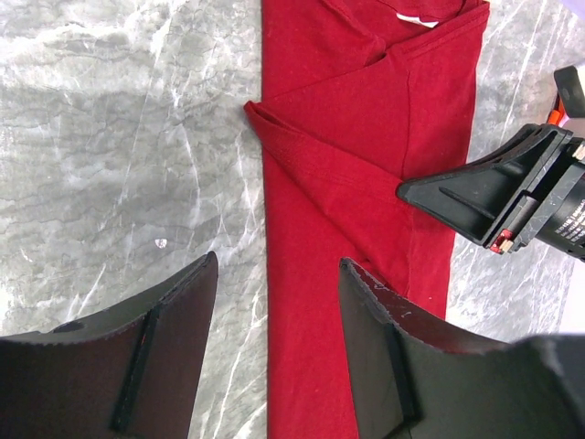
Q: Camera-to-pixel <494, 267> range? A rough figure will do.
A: 492mm
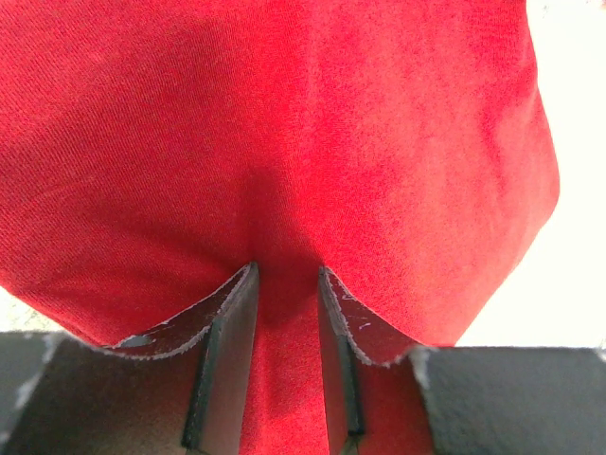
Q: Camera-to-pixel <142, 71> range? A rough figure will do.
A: 112mm
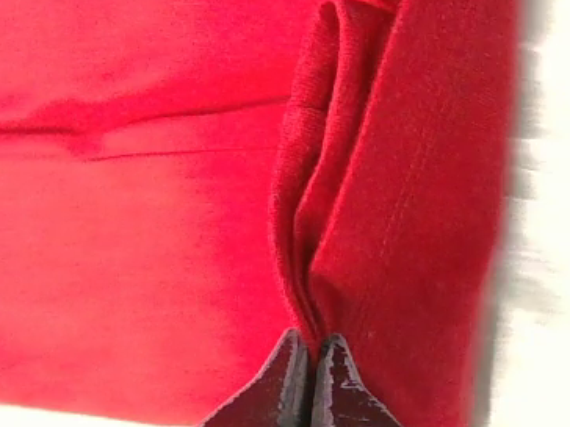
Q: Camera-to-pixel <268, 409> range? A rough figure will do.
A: 93mm
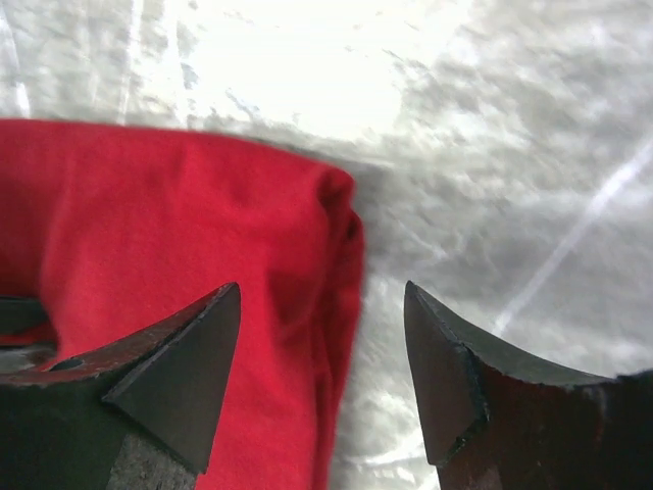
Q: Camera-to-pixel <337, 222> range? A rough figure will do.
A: 160mm
